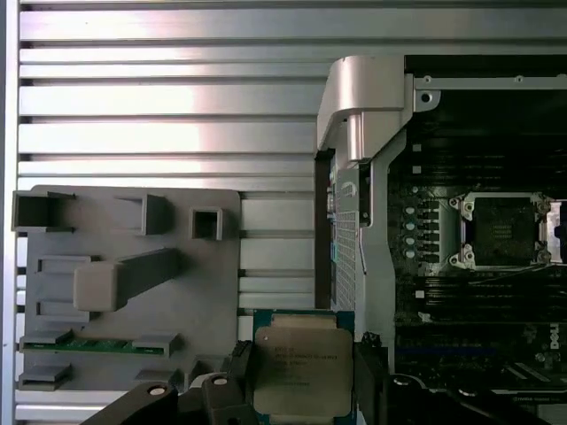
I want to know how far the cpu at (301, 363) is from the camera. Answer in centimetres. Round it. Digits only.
15
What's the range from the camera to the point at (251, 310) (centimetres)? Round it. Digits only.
36
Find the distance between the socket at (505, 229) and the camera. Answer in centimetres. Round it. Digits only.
33
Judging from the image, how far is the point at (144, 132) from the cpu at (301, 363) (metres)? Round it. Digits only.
0.30
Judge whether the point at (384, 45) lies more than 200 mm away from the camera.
yes
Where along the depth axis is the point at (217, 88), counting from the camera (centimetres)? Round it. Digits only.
36
